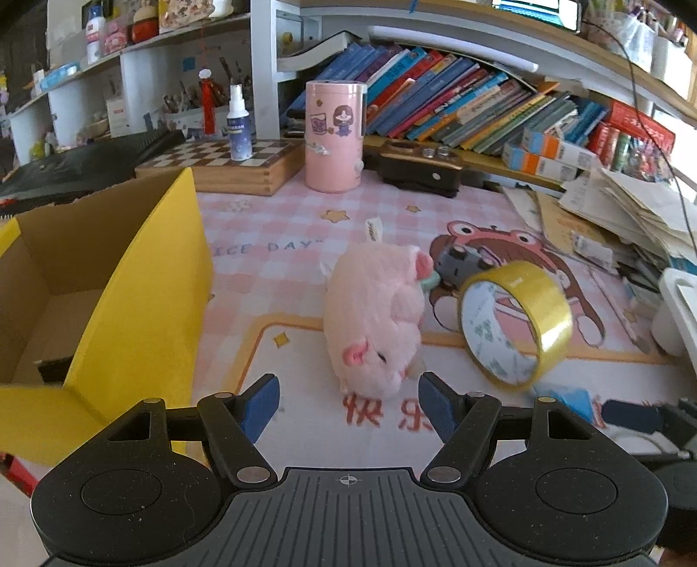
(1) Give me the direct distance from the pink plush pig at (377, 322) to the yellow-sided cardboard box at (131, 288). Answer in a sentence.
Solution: Taking depth into account, the pink plush pig at (377, 322) and the yellow-sided cardboard box at (131, 288) are 14.2 centimeters apart.
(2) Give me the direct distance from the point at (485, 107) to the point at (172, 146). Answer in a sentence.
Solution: Taking depth into account, the point at (485, 107) and the point at (172, 146) are 62.3 centimeters apart.
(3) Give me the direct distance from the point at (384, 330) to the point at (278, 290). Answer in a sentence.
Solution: Taking depth into account, the point at (384, 330) and the point at (278, 290) are 13.6 centimeters apart.
